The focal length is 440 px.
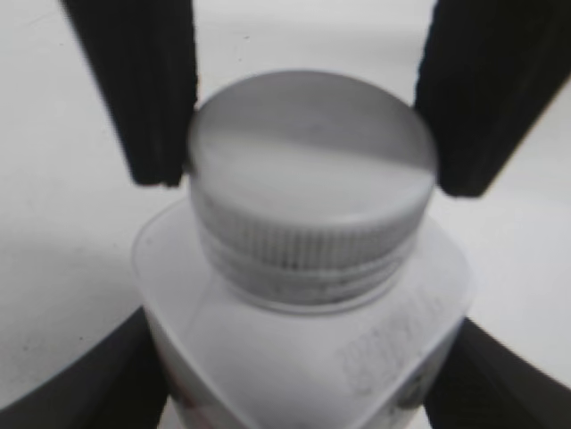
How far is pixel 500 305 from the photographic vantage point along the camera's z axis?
16.0 centimetres

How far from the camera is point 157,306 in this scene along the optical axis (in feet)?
0.29

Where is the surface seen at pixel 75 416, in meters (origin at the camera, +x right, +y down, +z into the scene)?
(-0.033, 0.033, 0.069)

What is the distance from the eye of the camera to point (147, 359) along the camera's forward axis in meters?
0.10

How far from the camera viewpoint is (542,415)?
0.07 meters

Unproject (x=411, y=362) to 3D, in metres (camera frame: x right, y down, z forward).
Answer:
(0.023, 0.029, 0.080)

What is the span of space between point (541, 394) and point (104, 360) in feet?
0.26

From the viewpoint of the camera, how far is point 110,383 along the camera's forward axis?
0.08 m

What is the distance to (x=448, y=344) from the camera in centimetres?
9.5

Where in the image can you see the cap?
(313, 171)

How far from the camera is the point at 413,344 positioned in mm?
83

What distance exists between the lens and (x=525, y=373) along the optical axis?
8.1 centimetres
